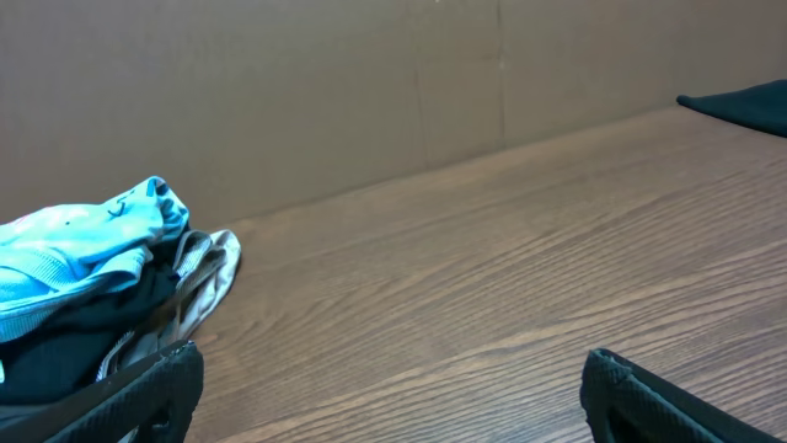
Along the approach direction, how far must the gripper still advance to reach the blue cloth near (x=75, y=252) in centimeters? Answer: 17.6cm
Tell me the along-axis distance from the gripper's tips to the black garment near (x=51, y=358). Answer in centimeters. Answer: 11.7cm
If you want to line up with the blue cloth near (x=75, y=252), is it a left or a right move? Answer: Left
